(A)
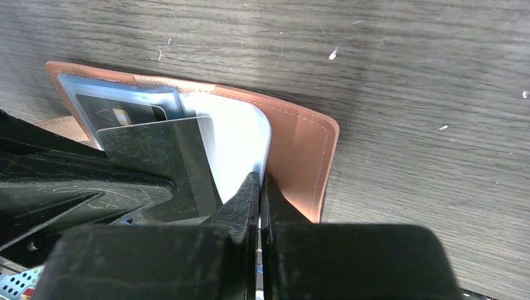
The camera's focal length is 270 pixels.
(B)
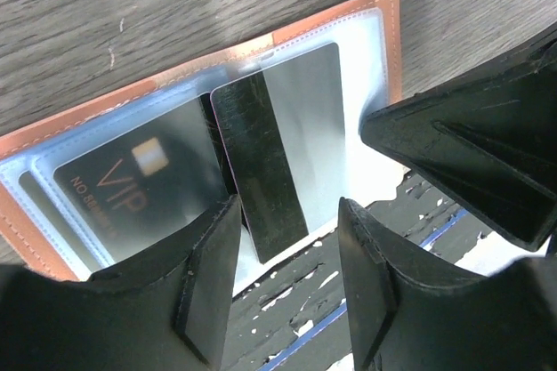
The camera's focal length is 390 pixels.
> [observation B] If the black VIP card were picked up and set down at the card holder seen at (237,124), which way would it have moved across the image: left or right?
Right.
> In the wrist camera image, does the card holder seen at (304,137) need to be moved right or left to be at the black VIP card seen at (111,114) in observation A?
Left.
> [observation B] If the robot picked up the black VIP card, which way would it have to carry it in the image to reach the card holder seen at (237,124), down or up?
Up.
